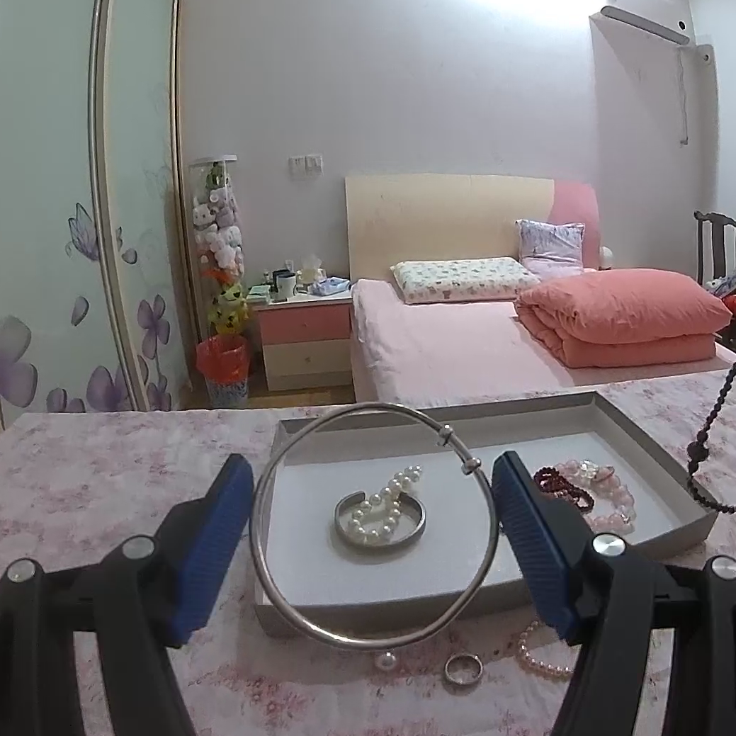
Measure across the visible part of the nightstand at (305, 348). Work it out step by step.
Actual span ≈ 46.8 cm
Opposite edges: (301, 294), (308, 388)
Span in the image = √((308 − 301)² + (388 − 294)²) = 94 px
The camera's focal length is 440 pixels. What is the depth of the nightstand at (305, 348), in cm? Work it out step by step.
Depth = focal length × actual span ÷ span in the image = 440 × 46.8 ÷ 94 = 219.1 cm
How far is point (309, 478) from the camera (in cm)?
36.1
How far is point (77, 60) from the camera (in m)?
0.941
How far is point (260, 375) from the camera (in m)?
2.192
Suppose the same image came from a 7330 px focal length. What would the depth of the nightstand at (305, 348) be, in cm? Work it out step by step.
Depth = focal length × actual span ÷ span in the image = 7330 × 46.8 ÷ 94 = 3649.4 cm
